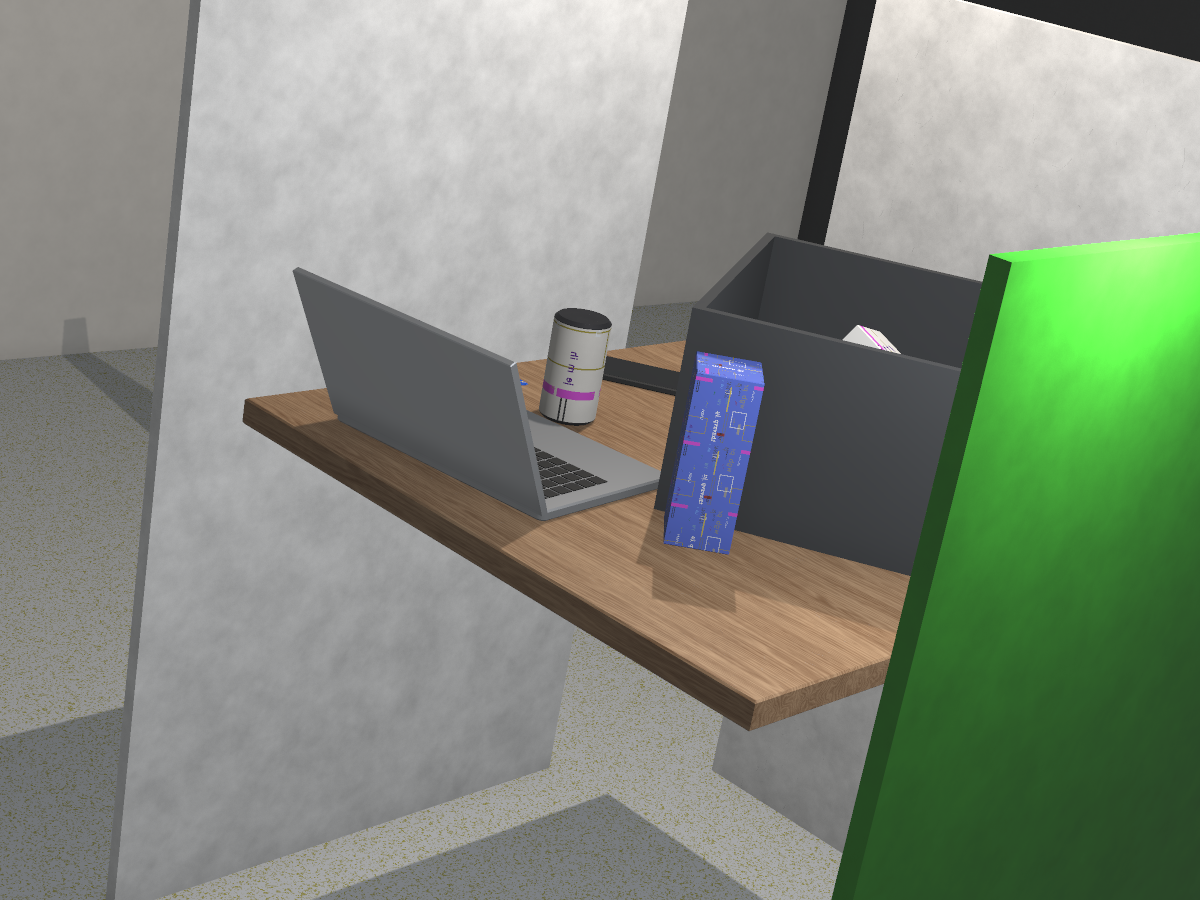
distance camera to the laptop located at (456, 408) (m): 1.91
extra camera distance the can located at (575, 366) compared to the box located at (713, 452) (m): 0.29
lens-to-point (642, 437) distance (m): 2.21
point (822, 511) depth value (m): 1.96
